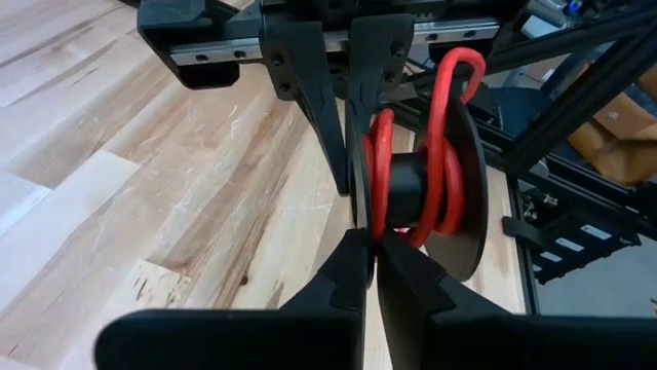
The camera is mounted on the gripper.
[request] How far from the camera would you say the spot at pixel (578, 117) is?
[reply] Estimated at 39.6 centimetres.
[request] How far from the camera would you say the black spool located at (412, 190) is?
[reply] Estimated at 11.7 centimetres.
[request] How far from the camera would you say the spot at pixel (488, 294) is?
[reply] Estimated at 34.2 centimetres.
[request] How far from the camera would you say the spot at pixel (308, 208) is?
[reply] Estimated at 33.4 centimetres.
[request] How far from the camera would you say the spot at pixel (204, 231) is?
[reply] Estimated at 28.4 centimetres.
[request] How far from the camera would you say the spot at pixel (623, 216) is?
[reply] Estimated at 48.2 centimetres.
